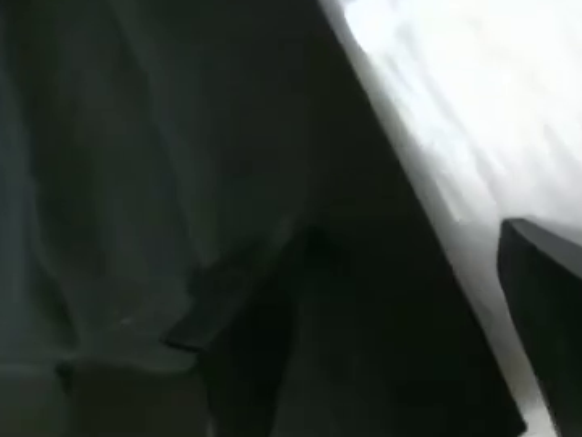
What translation, sideways and vertical only, points the jaws at the black cloth near column 126, row 131? Roughly is fine.
left 9 centimeters / up 1 centimeter
How far must I push the gripper forward so the fingertips line up with the black cloth near column 126, row 131? Roughly is fine.
about 6 centimeters
